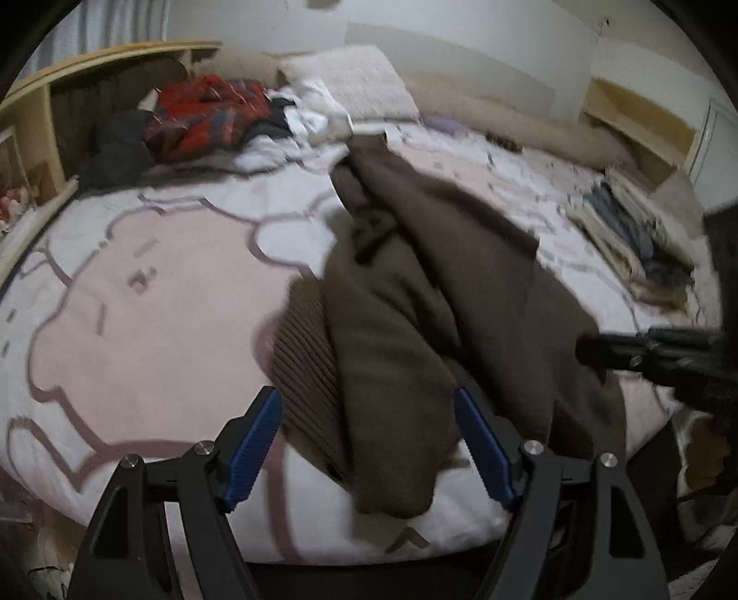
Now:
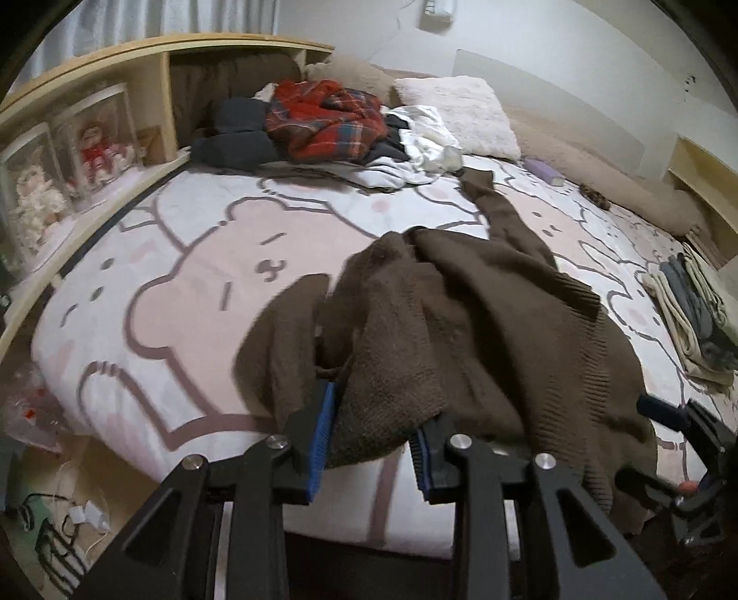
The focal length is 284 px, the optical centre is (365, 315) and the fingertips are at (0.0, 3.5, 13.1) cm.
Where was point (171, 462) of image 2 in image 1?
[84, 502]
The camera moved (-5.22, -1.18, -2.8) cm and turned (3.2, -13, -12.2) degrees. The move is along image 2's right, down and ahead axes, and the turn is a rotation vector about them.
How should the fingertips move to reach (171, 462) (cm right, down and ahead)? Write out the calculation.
In image 1: (84, 502)
Lens distortion: too large to triangulate
Depth by eye ≈ 14.0 cm
Right of the camera ≈ -13.3 cm
Down from the camera ≈ 10.0 cm
Offset = (right, down, depth) − fingertips = (-13.3, 10.0, 14.0) − (0.0, 3.5, 13.1) = (-13.3, 6.5, 0.9) cm
If I closed now, would that point be between the fingertips? no
